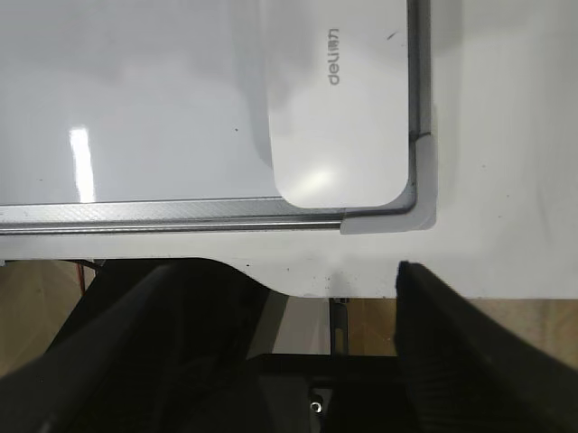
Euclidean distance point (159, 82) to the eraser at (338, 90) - 10.2 cm.
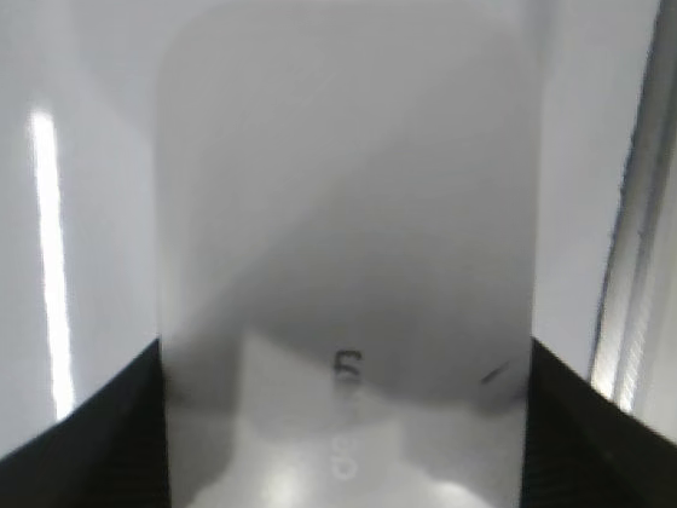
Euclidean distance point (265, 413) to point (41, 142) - 19.2 cm.
